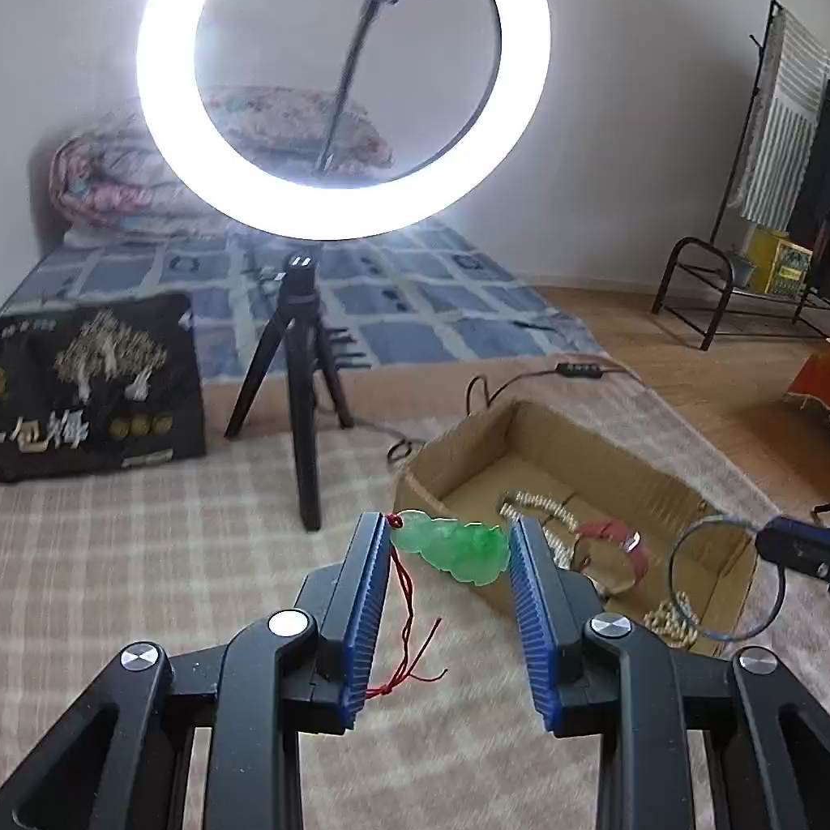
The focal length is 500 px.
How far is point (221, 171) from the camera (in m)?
0.256
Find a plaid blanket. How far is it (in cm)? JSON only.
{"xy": [185, 570], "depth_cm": 30.6}
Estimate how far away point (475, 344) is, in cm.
70.9
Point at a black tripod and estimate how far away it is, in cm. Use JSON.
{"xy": [293, 324], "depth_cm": 34.6}
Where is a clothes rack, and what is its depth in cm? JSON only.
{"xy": [716, 277], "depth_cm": 180.2}
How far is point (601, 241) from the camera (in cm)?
194.3
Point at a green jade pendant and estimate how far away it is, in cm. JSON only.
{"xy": [473, 551], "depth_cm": 11.8}
